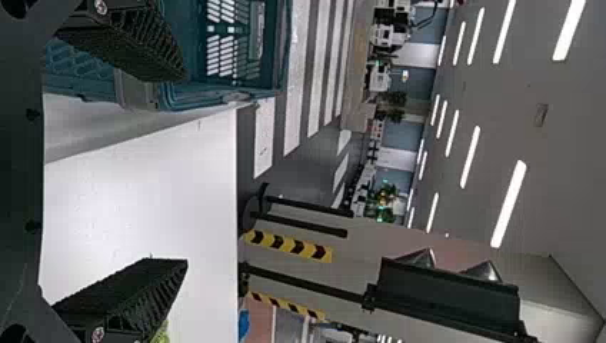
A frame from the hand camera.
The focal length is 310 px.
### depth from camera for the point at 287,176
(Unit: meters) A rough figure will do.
3.8

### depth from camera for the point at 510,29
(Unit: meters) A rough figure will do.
5.1

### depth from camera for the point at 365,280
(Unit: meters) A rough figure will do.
2.6

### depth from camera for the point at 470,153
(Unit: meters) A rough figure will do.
6.0

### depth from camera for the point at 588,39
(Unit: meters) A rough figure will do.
2.9

